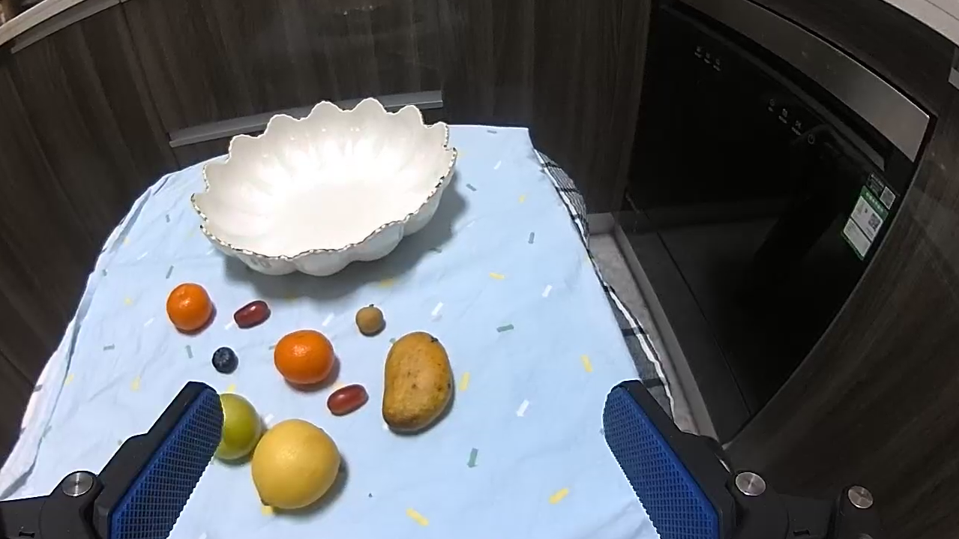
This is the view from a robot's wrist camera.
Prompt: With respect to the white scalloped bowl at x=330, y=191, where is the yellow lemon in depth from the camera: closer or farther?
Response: Closer.

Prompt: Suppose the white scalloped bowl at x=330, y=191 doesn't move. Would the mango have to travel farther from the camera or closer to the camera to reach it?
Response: Farther.

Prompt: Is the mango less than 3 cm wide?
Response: No.

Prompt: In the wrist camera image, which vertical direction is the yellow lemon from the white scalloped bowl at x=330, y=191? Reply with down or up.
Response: Down.

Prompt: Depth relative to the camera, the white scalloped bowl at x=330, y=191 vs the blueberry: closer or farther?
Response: Farther.

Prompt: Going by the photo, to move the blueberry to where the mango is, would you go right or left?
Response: Right.

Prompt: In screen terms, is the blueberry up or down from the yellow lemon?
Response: Up.

